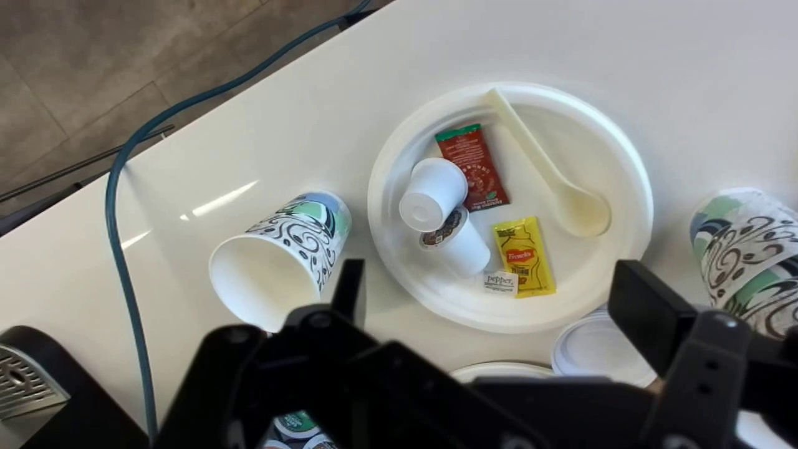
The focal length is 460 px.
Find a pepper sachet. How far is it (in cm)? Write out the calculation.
Pixel: (499, 282)
Edge pixels: (482, 279), (517, 285)
Span in pixels = √((517 − 482)² + (285 − 279)²) = 36 px
Real span ≈ 3.2 cm
Depth = focal length × real span ÷ span in pixels = 460 × 3.2 ÷ 36 = 40.9 cm
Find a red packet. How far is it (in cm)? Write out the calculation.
Pixel: (474, 168)
Edge pixels: (457, 128), (487, 209)
Span in pixels = √((487 − 457)² + (209 − 128)²) = 86 px
Real span ≈ 7.4 cm
Depth = focal length × real span ÷ span in pixels = 460 × 7.4 ÷ 86 = 39.6 cm
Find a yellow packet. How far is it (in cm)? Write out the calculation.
Pixel: (525, 257)
Edge pixels: (503, 264), (545, 253)
Span in pixels = √((545 − 503)² + (264 − 253)²) = 43 px
Real span ≈ 3.7 cm
Depth = focal length × real span ÷ span in pixels = 460 × 3.7 ÷ 43 = 39.6 cm
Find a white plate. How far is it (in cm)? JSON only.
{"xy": [586, 143], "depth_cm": 34.1}
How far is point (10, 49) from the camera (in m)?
1.500
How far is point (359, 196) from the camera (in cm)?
41.6
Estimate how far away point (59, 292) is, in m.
0.596
